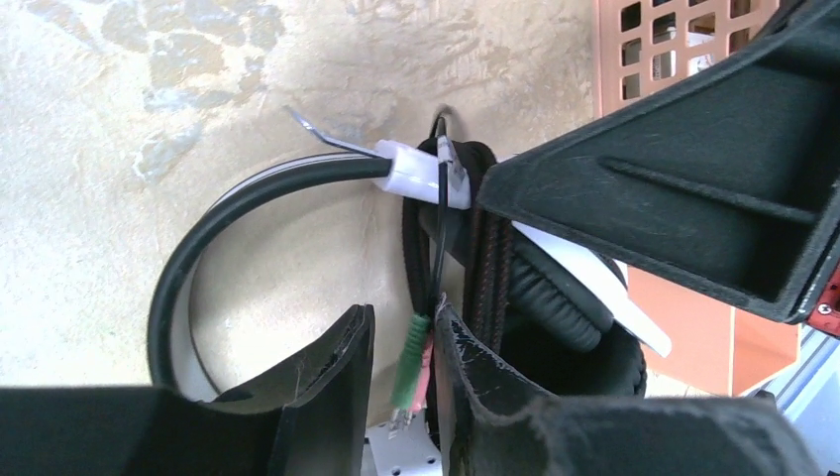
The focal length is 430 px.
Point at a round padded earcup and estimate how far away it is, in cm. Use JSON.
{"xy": [550, 297], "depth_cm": 15.8}
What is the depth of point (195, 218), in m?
0.180
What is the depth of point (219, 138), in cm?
18.1
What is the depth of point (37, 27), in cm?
15.0
